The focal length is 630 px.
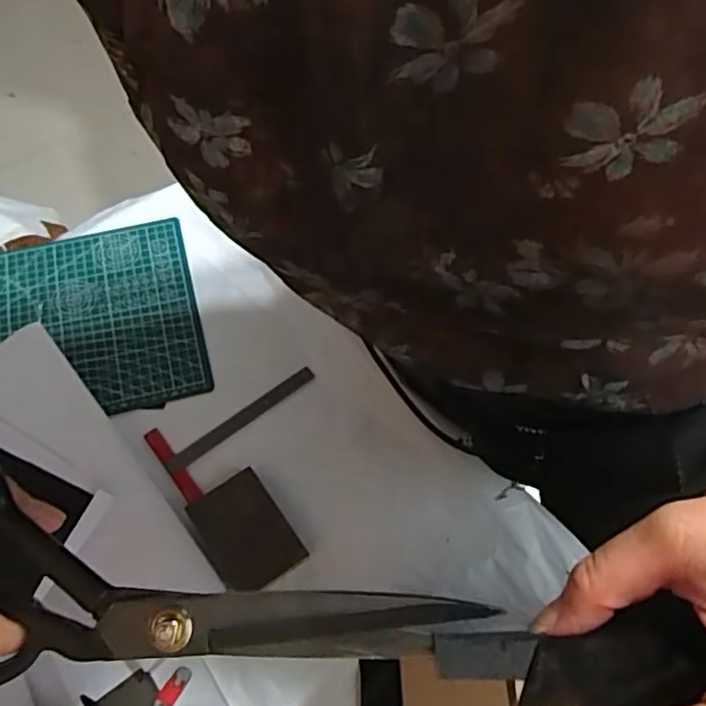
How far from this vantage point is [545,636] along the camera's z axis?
21.6 centimetres

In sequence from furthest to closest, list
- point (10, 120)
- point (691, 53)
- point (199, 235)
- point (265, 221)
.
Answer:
point (10, 120) → point (199, 235) → point (265, 221) → point (691, 53)

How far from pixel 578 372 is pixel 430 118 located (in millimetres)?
209

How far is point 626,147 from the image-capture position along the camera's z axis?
178 mm

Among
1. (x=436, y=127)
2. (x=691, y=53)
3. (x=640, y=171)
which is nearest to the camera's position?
(x=691, y=53)

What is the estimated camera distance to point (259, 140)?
247mm

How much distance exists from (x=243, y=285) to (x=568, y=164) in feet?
1.706

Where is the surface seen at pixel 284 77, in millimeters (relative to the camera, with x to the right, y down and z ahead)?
(-23, -94, 214)

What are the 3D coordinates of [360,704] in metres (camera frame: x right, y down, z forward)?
(0.006, 0.292, 0.520)

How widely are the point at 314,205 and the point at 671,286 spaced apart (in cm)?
13.7

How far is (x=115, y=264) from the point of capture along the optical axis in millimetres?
679

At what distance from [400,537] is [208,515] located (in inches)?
6.92

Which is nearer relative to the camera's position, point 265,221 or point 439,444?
point 265,221

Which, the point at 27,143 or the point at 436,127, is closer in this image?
the point at 436,127

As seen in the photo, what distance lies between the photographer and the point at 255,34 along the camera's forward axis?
0.205 m

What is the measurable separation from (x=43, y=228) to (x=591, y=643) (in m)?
1.017

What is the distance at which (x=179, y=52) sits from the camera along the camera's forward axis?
0.218 m

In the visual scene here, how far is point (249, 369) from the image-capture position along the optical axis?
2.079 feet

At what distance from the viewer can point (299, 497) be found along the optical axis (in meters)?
0.591

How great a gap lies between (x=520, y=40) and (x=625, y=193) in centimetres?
5.5

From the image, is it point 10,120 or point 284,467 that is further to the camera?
point 10,120

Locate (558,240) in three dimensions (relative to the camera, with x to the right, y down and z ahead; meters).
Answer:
(0.070, -0.038, 0.213)

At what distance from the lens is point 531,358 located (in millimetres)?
353
